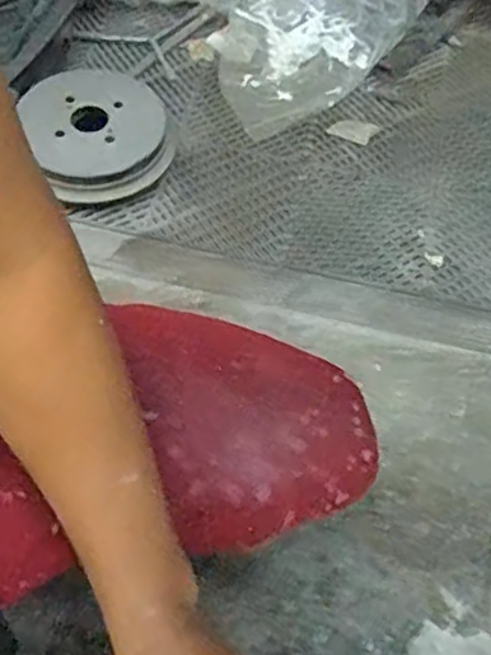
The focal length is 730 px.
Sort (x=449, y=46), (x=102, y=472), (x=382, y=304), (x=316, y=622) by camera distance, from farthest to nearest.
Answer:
(x=449, y=46)
(x=382, y=304)
(x=316, y=622)
(x=102, y=472)

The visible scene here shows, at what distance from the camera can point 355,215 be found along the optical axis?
1.051 m

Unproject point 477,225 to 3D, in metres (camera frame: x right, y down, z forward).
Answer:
(0.329, -0.145, 1.049)

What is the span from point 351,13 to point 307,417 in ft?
3.057

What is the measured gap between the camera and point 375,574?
824 millimetres

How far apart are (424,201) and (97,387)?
0.793 metres

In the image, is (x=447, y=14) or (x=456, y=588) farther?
(x=447, y=14)

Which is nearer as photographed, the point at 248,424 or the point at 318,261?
the point at 248,424

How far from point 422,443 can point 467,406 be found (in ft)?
0.266

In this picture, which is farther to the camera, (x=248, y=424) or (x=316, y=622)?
(x=316, y=622)

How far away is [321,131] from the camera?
1.129 m

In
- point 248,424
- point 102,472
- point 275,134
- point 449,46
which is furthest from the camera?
point 449,46

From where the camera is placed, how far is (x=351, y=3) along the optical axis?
1.231 m

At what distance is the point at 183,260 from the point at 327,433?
0.508m

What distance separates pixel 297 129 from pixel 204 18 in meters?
0.274

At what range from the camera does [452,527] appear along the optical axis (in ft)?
2.804

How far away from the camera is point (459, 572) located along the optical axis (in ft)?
2.712

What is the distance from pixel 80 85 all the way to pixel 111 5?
0.243m

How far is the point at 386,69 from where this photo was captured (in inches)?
47.02

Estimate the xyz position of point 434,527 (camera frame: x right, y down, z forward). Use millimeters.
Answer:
(215, 227, 855)

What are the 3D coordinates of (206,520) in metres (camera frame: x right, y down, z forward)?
(-0.027, 0.135, 0.512)

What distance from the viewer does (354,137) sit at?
1.122 metres

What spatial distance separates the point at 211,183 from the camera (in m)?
1.064
